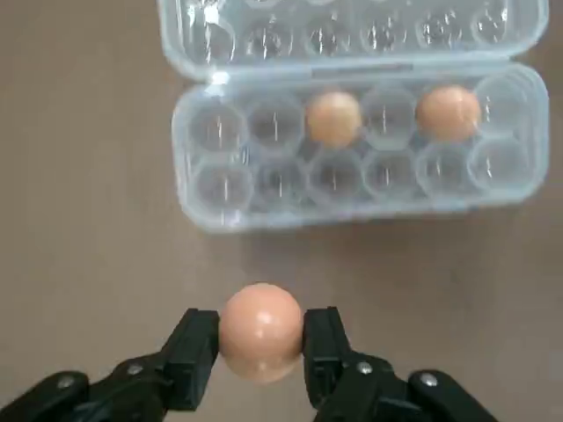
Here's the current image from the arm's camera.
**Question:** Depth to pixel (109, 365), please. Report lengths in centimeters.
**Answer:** 31.5 centimeters.

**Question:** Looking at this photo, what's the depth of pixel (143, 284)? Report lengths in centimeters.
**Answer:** 30.6 centimeters.

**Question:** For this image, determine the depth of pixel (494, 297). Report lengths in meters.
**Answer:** 0.336 meters.

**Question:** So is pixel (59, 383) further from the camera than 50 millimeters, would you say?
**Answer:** Yes.

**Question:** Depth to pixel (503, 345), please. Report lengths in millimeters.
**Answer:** 346 millimeters.

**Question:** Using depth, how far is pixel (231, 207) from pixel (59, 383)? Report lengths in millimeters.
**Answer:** 205 millimeters.

